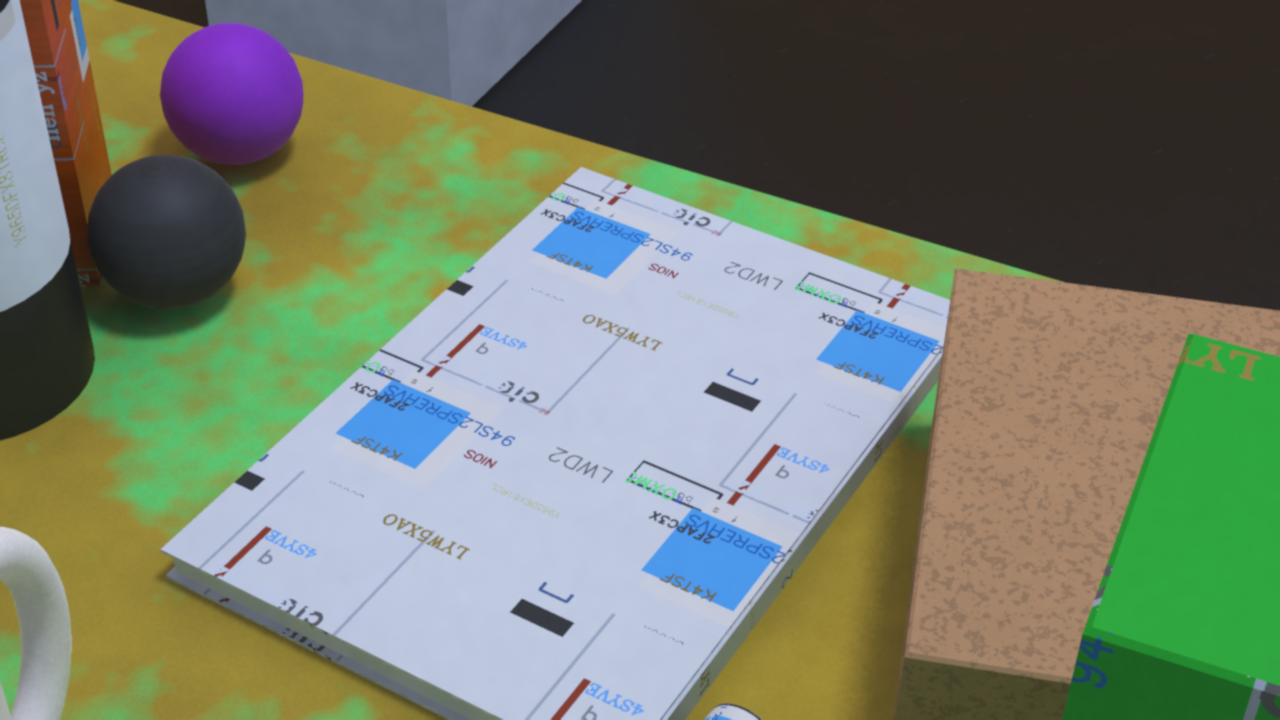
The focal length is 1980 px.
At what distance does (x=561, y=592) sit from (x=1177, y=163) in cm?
141.3

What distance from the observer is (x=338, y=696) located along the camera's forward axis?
451 mm

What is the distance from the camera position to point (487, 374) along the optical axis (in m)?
0.522

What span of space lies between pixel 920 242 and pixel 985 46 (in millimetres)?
1377

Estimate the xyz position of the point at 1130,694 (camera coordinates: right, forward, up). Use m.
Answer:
(0.058, 0.232, -0.039)

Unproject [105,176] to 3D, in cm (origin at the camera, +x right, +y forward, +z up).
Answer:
(-15.5, 57.5, 5.3)

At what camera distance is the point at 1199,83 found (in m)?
1.867

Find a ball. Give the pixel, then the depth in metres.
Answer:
(231, 94), 0.581 metres

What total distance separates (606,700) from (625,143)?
53.78 inches

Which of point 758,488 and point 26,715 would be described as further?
point 758,488

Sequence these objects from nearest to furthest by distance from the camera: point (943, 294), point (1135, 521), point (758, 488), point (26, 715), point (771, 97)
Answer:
1. point (1135, 521)
2. point (26, 715)
3. point (758, 488)
4. point (943, 294)
5. point (771, 97)

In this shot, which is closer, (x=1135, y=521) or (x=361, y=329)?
(x=1135, y=521)

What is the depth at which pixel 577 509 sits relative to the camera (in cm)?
48.4

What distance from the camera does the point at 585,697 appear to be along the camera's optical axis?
439 mm

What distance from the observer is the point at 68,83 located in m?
0.531

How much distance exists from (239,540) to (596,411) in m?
0.097

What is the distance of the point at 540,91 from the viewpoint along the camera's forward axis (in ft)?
6.039

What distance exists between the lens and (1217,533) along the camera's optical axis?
0.241m
